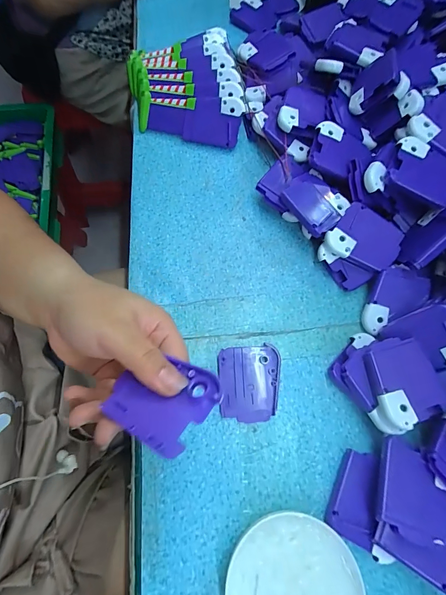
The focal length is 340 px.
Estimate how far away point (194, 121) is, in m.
0.381
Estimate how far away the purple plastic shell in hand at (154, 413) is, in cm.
20.2
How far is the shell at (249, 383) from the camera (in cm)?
29.2
